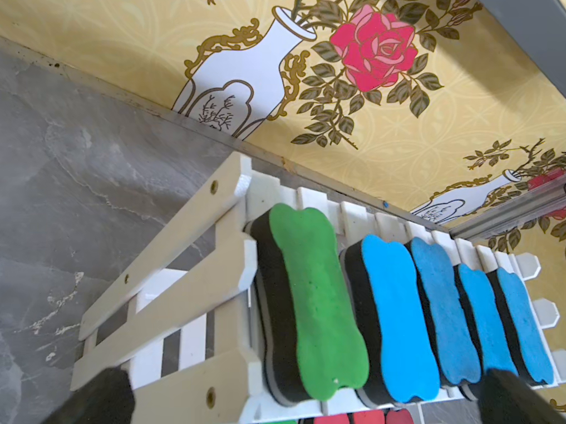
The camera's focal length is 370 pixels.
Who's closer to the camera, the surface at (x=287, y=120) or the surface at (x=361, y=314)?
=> The surface at (x=361, y=314).
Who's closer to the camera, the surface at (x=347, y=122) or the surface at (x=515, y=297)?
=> The surface at (x=515, y=297).
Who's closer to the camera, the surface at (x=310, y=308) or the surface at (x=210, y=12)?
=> The surface at (x=310, y=308).
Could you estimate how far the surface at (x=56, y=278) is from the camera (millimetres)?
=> 370 mm.
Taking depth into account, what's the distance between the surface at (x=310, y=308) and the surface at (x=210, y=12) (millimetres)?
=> 388 mm.
